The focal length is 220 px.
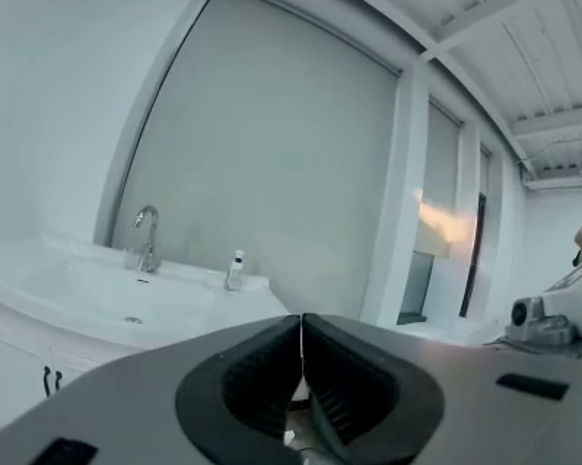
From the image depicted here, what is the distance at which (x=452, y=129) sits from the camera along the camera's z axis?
6.109 ft

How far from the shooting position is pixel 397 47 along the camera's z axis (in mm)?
1270

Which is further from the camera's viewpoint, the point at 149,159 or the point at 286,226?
the point at 286,226

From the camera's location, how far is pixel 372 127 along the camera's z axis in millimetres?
1396

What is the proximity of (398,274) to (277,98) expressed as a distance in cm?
133.3

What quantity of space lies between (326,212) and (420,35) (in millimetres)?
1596

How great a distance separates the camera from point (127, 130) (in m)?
0.77

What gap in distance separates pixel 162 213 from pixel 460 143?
2.75 m

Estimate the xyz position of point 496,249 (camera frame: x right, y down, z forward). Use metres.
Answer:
(2.447, 0.259, 2.041)

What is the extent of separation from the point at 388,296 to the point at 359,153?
961 millimetres

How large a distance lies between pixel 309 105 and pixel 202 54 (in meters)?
0.69

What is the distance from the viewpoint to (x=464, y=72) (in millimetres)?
1353

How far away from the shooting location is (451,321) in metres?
1.72

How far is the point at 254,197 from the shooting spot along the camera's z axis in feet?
3.65

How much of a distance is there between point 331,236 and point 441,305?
58.31 inches

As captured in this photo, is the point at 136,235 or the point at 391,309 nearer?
the point at 136,235

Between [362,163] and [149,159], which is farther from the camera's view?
[362,163]

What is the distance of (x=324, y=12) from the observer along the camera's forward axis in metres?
1.10

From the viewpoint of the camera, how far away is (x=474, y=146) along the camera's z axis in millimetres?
1770

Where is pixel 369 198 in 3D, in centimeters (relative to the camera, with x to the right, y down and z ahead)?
(52.8, -22.2, 140.7)

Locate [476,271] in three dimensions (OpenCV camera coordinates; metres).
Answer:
(2.262, 0.528, 2.204)

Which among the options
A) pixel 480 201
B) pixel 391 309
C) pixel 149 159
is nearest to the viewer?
pixel 149 159

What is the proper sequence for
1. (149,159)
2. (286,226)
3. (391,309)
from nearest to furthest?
1. (149,159)
2. (286,226)
3. (391,309)
